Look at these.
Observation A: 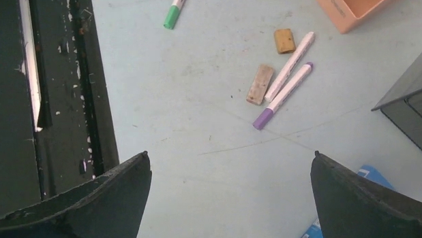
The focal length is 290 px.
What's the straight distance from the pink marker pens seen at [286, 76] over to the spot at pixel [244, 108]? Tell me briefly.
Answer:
Straight line: 0.074 m.
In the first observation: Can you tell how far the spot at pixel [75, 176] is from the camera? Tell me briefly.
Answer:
Estimated at 0.357 m.
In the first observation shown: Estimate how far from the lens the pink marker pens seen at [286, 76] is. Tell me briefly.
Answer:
Close to 0.397 m.
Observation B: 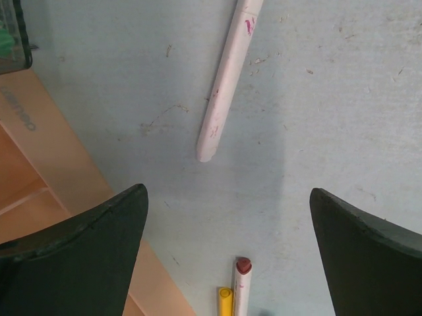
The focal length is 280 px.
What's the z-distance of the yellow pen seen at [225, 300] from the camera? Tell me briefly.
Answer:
0.243 m.
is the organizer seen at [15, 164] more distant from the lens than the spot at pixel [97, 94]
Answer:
Yes
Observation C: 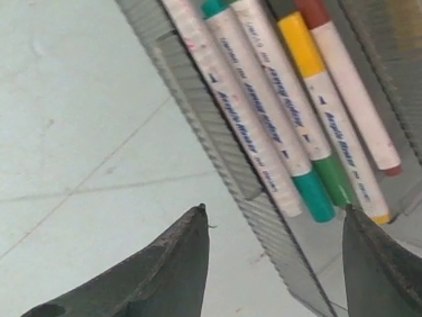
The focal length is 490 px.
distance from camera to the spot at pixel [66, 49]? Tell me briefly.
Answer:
The camera is 0.260 m from the spot at pixel [66, 49].
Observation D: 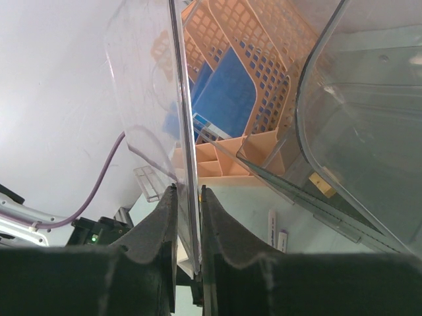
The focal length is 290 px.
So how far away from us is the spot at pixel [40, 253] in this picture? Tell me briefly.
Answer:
Approximately 0.032 m.
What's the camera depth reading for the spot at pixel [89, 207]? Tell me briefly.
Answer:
Close to 1.007 m.
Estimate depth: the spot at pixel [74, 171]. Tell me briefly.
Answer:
The camera is 0.942 m from the spot at pixel [74, 171].
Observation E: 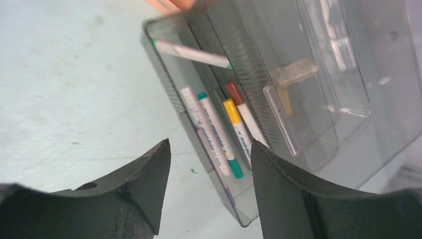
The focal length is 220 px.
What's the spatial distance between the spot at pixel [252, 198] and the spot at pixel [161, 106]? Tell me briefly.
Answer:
approx 0.175 m
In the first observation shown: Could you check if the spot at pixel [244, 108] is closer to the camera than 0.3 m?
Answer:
No
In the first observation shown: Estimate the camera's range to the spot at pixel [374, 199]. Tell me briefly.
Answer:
The camera is 0.083 m from the spot at pixel [374, 199].
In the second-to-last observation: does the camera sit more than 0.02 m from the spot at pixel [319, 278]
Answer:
Yes
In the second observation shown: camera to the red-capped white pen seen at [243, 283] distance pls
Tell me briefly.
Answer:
About 0.224 m.
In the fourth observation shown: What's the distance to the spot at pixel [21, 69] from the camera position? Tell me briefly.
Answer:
It's roughly 0.793 m from the lens.
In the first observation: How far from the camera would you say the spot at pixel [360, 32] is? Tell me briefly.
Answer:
Its depth is about 0.428 m.
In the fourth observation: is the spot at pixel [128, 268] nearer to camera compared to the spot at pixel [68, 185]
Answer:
Yes
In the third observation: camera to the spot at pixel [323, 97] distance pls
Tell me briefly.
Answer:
It's roughly 0.235 m from the lens.
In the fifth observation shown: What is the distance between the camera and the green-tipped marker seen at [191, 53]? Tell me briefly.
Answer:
Depth: 0.239 m.
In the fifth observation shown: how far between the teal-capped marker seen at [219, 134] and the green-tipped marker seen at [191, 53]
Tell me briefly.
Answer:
~0.099 m
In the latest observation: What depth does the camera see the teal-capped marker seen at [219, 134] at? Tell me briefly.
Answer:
Around 0.261 m.
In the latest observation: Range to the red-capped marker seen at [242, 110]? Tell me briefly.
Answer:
About 0.270 m from the camera.
